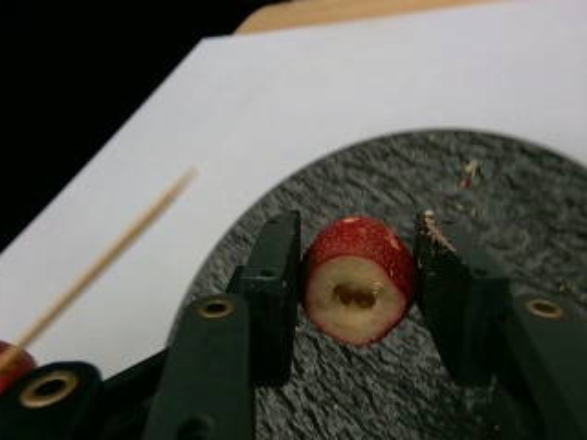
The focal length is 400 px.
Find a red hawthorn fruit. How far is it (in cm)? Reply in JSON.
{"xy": [356, 259], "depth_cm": 9.4}
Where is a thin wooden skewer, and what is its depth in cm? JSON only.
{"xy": [0, 363], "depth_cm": 9.5}
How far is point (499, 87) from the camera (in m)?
0.23
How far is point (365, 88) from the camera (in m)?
0.29
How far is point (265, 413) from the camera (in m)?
0.17
